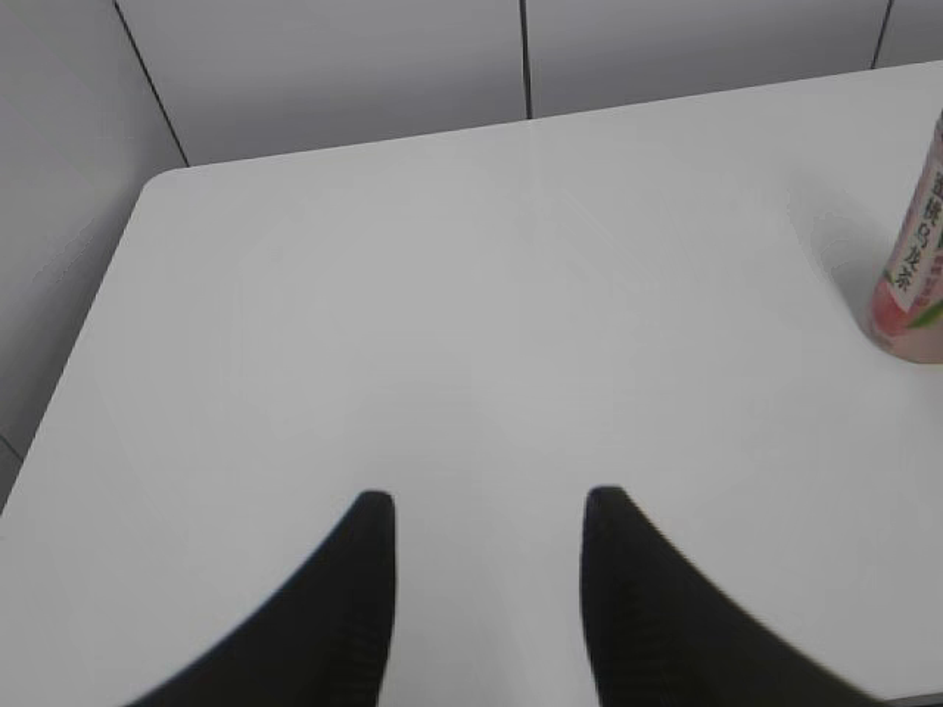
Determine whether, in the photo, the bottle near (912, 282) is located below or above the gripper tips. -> Above
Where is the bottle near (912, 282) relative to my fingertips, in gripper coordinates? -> 25.8 cm right, 5.4 cm down, 32.0 cm forward
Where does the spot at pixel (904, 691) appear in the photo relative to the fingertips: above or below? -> Below
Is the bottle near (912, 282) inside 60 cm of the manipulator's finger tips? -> Yes
